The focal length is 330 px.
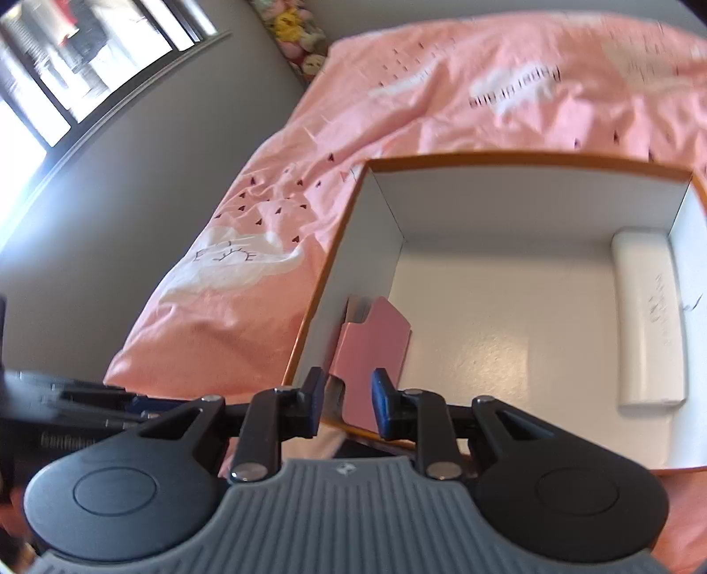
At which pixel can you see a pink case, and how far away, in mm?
(376, 340), 242 mm

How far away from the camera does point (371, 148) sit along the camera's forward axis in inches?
18.24

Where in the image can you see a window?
(66, 88)

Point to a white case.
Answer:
(647, 318)

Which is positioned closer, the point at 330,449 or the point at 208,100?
the point at 330,449

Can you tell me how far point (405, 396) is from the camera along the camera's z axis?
3.63 inches

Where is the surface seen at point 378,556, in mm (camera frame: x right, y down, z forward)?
(5, 38, 33)

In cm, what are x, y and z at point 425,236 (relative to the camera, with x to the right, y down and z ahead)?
(8.4, -5.7, 32.9)

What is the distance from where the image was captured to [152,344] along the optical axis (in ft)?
0.943

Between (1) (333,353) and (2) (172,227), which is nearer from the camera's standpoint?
(1) (333,353)

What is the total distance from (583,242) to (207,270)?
42.1 cm

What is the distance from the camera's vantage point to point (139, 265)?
107.0 centimetres

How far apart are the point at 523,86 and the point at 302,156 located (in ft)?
1.347

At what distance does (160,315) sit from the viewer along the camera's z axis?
1.047 ft

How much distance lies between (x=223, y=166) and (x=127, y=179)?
1.517 ft

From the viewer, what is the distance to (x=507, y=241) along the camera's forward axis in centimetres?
28.3

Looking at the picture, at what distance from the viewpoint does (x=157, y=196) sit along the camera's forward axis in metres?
1.087

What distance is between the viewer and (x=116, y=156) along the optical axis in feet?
2.992

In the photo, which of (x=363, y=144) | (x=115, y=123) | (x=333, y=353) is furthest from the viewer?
(x=115, y=123)

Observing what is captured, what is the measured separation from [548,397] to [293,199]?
1.416 ft
